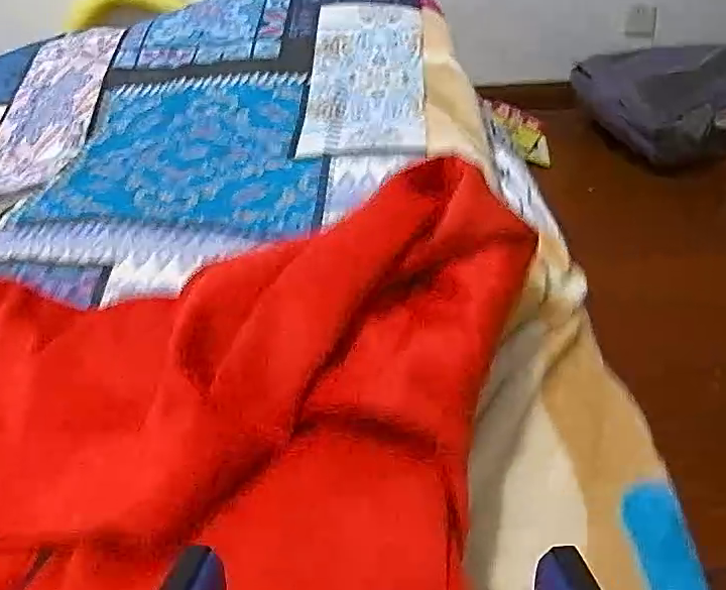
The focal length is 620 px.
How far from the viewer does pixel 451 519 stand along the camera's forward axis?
0.196m

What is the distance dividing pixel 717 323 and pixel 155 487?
1.040 meters

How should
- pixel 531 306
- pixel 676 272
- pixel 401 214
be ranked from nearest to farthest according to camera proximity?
pixel 401 214 < pixel 531 306 < pixel 676 272

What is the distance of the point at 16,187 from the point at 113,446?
445 mm

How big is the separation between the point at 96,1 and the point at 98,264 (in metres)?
1.179

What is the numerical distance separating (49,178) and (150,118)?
11.8 centimetres

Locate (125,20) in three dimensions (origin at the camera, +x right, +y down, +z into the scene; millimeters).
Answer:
(-556, -677, 1312)

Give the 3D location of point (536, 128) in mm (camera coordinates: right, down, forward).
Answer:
(418, -419, 1450)

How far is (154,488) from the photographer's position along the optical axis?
0.216 m

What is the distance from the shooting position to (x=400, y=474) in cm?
21.1

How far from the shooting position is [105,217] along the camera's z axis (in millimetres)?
451

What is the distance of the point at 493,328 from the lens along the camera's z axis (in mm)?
254

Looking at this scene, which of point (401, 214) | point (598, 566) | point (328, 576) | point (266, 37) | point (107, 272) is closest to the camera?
point (328, 576)

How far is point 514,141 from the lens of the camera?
1399 millimetres

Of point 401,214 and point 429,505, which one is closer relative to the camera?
point 429,505

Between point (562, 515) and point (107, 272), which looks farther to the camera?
point (107, 272)

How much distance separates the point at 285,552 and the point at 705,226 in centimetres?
123.8

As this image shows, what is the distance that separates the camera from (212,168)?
53.2cm

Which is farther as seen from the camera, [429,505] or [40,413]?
[40,413]

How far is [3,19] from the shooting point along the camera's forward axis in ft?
4.148

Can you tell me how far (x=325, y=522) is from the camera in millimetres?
200

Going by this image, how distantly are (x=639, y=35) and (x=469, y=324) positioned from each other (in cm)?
151.2

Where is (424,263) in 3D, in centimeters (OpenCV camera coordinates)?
(2.6, -1.4, 27.0)
